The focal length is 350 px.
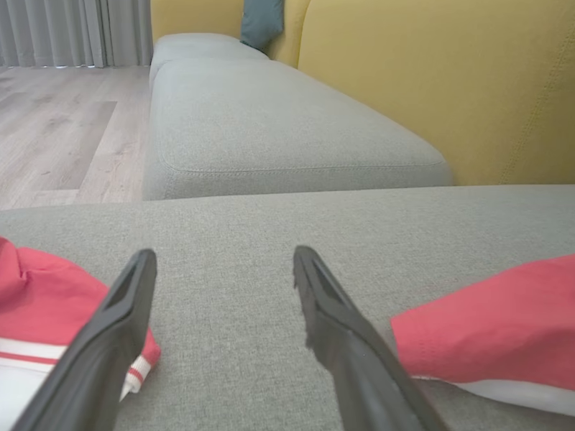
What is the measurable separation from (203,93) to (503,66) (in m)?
0.60

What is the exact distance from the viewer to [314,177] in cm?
61.0

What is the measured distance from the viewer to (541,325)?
196mm

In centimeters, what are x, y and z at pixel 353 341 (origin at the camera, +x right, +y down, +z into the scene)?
(1.3, 2.6, 7.5)

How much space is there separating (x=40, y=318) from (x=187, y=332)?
9.3cm

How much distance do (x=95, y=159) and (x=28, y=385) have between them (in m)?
1.38

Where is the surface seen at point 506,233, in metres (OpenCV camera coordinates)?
(0.212, 0.019, 0.381)

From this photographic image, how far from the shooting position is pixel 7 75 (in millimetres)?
2575

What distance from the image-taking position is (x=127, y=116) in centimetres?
187.3

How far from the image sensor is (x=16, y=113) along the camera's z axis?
173.5 cm

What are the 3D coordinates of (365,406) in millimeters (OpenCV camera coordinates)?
(14, 35, 65)

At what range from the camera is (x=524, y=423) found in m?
0.21

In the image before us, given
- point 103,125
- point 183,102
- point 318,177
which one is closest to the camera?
point 318,177

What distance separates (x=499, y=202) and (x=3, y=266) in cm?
51.2

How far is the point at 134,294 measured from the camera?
0.253ft

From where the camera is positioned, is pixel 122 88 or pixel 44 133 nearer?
pixel 44 133

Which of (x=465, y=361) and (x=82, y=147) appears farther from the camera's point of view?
(x=82, y=147)

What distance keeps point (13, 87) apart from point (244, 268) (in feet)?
9.53

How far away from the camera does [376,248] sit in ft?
1.08

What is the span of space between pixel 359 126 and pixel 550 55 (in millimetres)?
300

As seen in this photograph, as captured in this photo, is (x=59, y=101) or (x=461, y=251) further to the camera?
(x=59, y=101)

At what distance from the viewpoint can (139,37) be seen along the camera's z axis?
320.8 centimetres

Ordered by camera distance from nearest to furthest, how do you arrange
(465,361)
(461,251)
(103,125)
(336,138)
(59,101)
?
(465,361), (461,251), (336,138), (103,125), (59,101)
